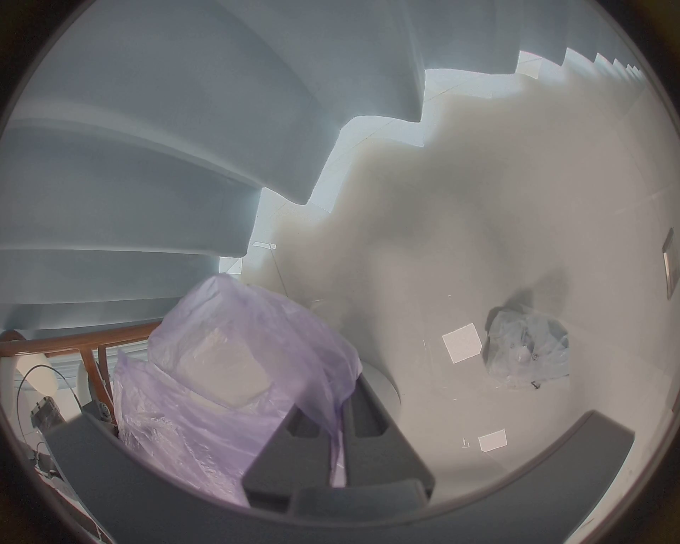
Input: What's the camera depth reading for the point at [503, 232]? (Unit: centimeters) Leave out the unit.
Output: 18.5
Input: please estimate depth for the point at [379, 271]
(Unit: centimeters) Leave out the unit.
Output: 27.2
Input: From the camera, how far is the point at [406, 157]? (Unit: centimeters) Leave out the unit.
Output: 24.3
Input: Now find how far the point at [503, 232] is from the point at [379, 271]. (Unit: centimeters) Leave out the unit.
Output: 18.6
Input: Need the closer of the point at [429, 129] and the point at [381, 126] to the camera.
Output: point at [429, 129]
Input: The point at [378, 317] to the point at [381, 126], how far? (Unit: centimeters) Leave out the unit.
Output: 32.1
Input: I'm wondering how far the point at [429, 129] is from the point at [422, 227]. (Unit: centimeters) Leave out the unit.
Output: 16.5
